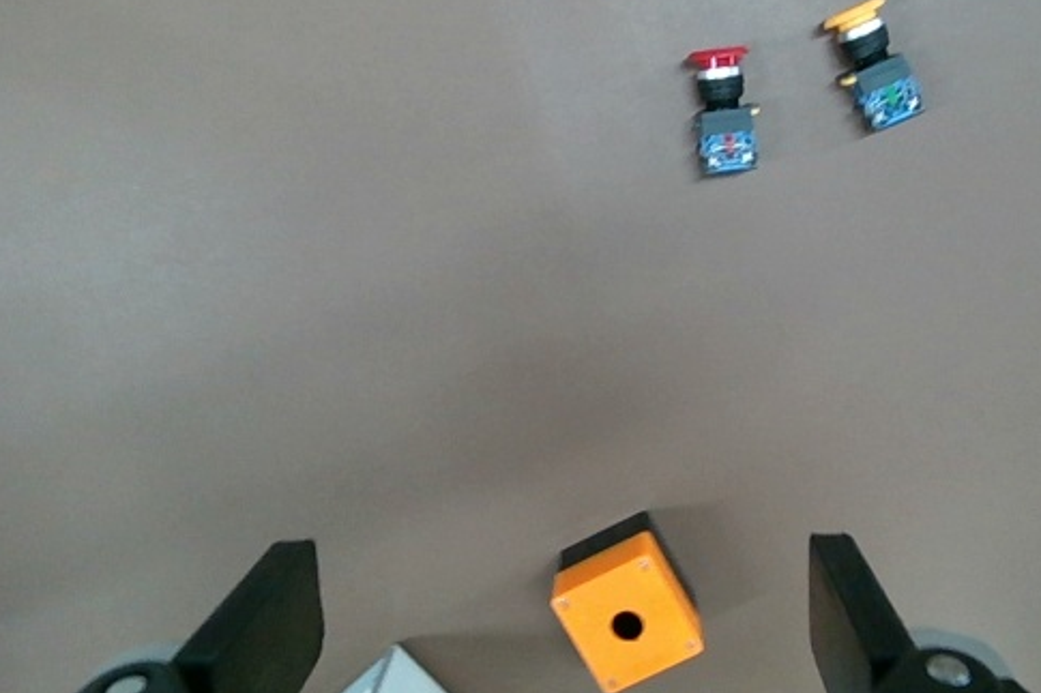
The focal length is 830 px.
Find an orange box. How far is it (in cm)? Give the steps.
Location: (621, 595)
Opposite edges: (589, 540), (658, 670)
Span in pixels = sqrt((658 - 589)^2 + (670 - 540)^2) = 147 px
True span ≈ 9.5 cm
Distance = focal length * true span / span in pixels = 830 * 9.5 / 147 = 53.6 cm
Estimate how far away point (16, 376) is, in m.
0.581
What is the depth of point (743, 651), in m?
0.602
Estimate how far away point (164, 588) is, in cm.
60.4
